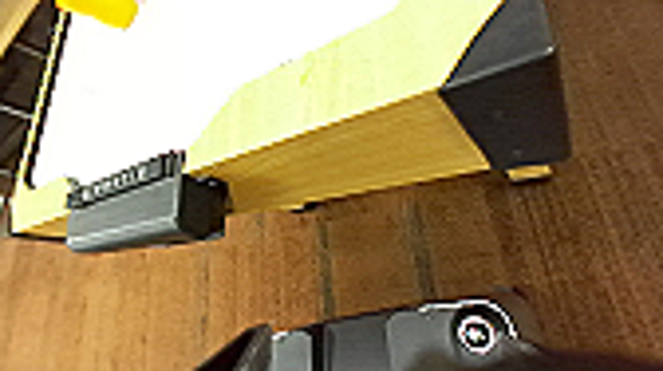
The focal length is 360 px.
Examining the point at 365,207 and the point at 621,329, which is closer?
the point at 621,329

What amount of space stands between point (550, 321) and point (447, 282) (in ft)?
0.748

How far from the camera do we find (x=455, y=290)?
0.884 m

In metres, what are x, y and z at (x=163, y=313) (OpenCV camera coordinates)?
(-0.740, 0.571, 1.583)

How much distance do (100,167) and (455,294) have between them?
796mm

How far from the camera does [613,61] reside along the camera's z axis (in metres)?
0.800

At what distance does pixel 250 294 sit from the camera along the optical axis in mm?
1300

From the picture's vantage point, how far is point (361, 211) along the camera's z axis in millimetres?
1099

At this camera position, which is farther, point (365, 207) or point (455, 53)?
point (365, 207)

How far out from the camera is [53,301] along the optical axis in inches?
90.28

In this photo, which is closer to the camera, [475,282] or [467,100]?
[467,100]

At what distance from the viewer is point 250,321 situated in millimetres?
1265

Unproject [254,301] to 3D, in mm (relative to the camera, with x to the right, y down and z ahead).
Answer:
(-272, 419, 1280)

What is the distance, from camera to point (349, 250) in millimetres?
1092

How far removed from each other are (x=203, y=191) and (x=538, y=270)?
77.9cm

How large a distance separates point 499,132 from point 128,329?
78.50 inches

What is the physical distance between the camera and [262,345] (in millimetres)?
119

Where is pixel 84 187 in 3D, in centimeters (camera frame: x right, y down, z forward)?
(-25.5, 0.2, 37.0)

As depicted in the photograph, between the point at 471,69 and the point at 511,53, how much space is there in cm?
1.7

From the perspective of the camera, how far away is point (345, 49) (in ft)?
0.703

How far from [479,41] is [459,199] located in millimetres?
815

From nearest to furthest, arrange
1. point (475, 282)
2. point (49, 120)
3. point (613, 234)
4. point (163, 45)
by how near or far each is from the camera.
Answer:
point (163, 45) → point (49, 120) → point (613, 234) → point (475, 282)

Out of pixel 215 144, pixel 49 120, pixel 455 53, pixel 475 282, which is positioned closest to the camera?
pixel 455 53
